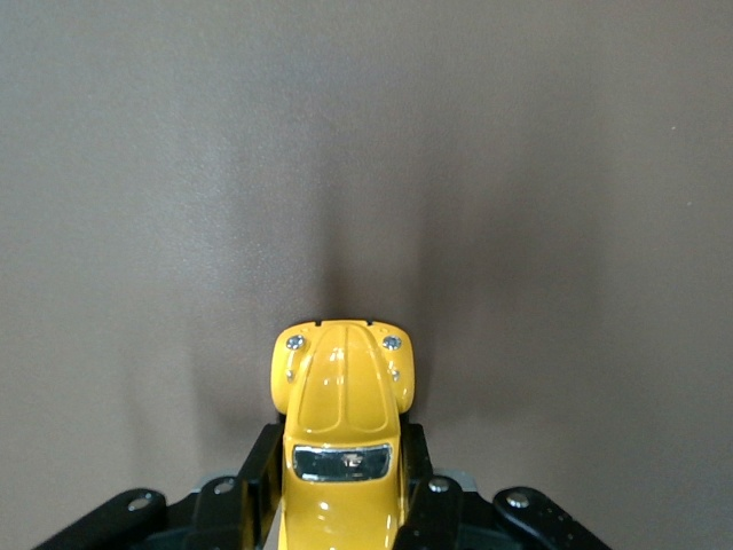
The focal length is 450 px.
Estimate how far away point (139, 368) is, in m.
0.15
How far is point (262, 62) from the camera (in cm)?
14.2
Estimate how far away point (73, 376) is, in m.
0.15
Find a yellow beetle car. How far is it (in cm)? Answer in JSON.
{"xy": [341, 384], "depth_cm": 13.5}
